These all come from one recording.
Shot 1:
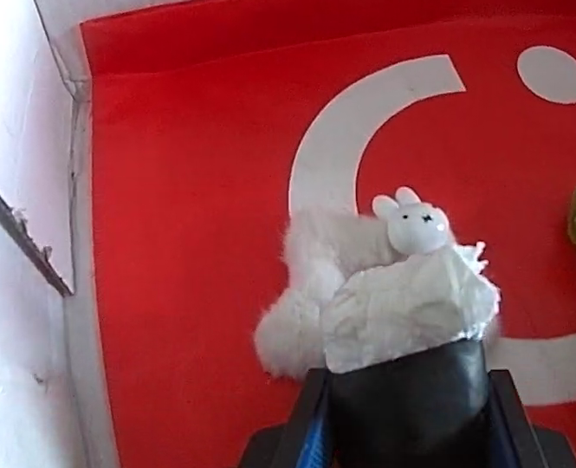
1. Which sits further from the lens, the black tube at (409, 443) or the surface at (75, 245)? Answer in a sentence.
It's the surface at (75, 245).
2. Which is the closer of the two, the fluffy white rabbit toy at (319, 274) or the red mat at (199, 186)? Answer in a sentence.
The fluffy white rabbit toy is closest.
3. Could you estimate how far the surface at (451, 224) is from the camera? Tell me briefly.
154 millimeters.
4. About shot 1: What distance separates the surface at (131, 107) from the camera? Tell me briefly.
Estimated at 179 millimeters.
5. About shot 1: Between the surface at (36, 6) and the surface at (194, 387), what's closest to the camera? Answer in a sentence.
The closer one is the surface at (194, 387).
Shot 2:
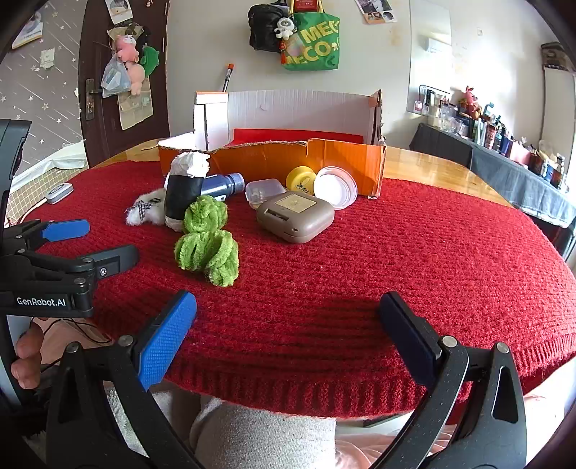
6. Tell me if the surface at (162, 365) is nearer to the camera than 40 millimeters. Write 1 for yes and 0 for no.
0
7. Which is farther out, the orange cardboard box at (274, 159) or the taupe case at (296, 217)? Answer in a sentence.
That's the orange cardboard box.
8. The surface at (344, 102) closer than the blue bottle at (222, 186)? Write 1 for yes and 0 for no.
0
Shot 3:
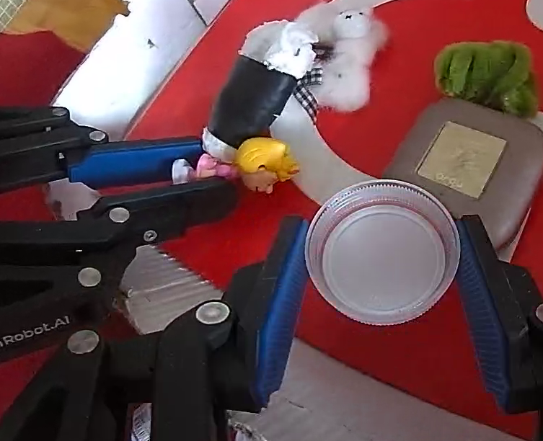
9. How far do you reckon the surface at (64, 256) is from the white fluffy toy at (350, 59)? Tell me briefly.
Close to 131 millimeters.
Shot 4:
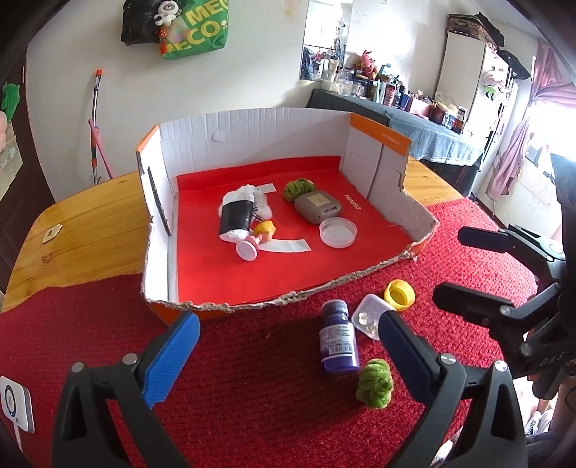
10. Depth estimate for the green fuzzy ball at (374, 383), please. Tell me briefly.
120 millimeters or so.
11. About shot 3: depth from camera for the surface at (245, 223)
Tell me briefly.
About 175 millimeters from the camera.
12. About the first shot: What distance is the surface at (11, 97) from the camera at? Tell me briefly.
125 millimeters or so.
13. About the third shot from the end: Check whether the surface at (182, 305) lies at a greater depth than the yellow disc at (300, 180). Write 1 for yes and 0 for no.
0
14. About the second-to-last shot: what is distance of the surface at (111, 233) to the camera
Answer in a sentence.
Its depth is about 134 millimeters.
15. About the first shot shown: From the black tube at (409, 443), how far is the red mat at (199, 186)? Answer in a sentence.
My estimate is 101 millimeters.
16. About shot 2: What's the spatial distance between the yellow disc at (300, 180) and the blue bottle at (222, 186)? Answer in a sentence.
I'd say 71 millimeters.
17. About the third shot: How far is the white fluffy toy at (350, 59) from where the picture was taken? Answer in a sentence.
The depth is 170 millimeters.
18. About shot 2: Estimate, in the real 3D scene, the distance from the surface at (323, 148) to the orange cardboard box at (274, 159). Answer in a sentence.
It comes to 48 millimeters.
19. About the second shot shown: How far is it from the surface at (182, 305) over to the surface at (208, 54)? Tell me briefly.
Best guess: 1700 millimeters.
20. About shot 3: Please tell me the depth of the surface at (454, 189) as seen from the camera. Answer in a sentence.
That's 124 millimeters.
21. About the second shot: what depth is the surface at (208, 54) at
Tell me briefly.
Around 1117 millimeters.
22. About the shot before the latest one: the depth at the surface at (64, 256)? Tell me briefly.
Roughly 128 millimeters.
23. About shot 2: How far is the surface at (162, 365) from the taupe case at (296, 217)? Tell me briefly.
Close to 116 millimeters.
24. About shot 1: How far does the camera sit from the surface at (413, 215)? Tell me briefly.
Roughly 129 millimeters.
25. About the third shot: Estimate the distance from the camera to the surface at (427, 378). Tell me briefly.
About 123 millimeters from the camera.
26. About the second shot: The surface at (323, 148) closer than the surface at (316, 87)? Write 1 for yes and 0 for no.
1
